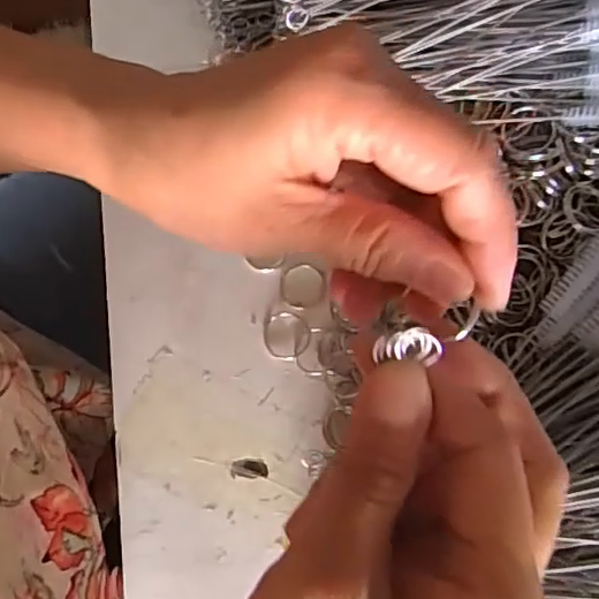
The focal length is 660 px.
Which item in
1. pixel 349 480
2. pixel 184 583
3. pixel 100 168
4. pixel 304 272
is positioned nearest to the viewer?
pixel 349 480

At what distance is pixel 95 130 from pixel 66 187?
0.276 m

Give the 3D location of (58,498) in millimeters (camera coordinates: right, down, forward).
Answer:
(-95, 78, 254)

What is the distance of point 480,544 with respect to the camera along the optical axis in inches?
5.97

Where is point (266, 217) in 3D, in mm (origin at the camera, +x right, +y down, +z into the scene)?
(-9, -22, 178)

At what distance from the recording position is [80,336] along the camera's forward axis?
0.435 m

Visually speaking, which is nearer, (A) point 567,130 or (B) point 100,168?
(B) point 100,168

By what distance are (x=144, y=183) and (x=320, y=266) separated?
177 mm

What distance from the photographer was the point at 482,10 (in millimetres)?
322

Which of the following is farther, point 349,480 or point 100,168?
point 100,168

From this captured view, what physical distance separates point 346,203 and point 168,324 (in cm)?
18.5

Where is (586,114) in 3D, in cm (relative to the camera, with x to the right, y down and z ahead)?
(13.3, -8.6, 31.4)

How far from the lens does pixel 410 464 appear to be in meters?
0.160

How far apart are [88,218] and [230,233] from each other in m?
0.285

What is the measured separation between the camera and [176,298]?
1.130 ft

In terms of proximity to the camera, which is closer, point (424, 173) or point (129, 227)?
point (424, 173)

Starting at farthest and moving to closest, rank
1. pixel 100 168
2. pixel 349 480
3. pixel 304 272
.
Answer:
pixel 304 272 → pixel 100 168 → pixel 349 480

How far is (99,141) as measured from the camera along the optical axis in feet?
0.631

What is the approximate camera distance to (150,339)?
34.0 cm

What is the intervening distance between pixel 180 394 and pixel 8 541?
12.8cm

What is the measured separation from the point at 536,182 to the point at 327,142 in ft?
0.611

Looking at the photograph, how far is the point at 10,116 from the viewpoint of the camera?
21.0 cm

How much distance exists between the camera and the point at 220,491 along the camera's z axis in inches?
12.95
